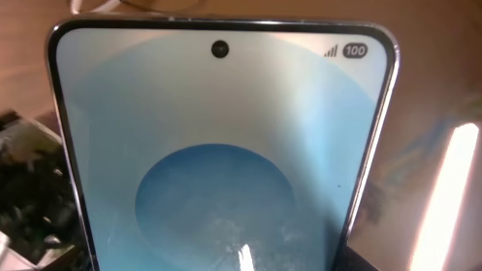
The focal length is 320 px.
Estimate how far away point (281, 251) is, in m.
0.083
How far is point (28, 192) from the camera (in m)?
0.458
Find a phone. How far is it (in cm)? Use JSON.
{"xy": [223, 112], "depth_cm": 6.7}
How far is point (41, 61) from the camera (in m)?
0.538
